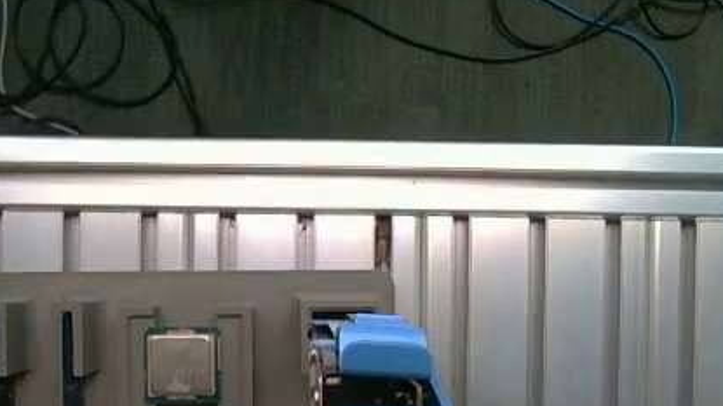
In reality, the square silver processor chip is 3 cm wide.
In camera coordinates, the square silver processor chip has a depth of 33 cm.
